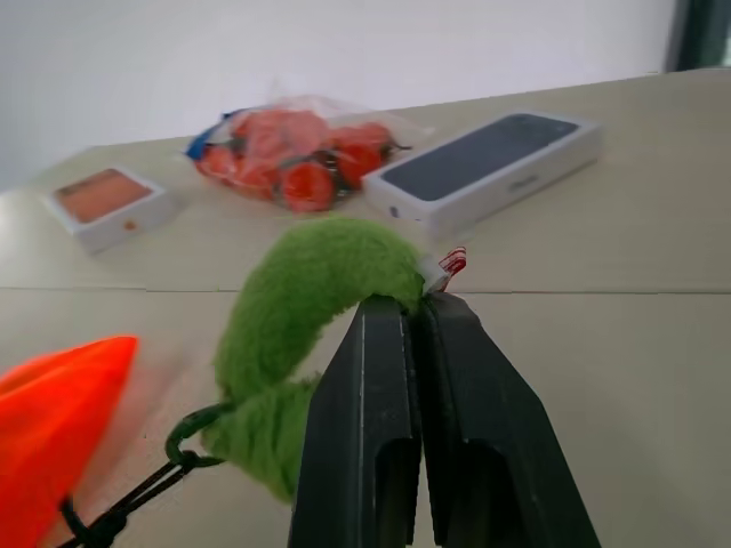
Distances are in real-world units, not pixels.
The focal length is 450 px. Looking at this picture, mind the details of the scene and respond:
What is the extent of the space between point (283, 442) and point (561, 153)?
1.093 ft

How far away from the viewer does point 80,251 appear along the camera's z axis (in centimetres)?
44.2

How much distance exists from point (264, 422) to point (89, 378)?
18.0 centimetres

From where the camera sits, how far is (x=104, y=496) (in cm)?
20.0

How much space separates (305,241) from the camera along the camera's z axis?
0.353 feet

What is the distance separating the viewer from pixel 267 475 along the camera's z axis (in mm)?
101

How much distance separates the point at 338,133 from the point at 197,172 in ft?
0.677

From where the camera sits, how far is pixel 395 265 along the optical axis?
91 mm

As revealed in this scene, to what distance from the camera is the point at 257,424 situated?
99 mm

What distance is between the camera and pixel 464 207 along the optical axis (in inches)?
12.62

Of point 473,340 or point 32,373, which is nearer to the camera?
point 473,340

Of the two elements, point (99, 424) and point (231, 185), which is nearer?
point (99, 424)

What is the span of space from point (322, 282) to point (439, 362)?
0.044m

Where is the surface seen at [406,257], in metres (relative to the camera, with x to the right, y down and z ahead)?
(0.009, -0.003, 0.091)

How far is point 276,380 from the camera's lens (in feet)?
0.325

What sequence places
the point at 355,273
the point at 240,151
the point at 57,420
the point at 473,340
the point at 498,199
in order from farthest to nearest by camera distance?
the point at 240,151, the point at 498,199, the point at 57,420, the point at 355,273, the point at 473,340

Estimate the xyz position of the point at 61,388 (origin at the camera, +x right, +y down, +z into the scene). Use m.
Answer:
(-0.149, 0.058, 0.223)
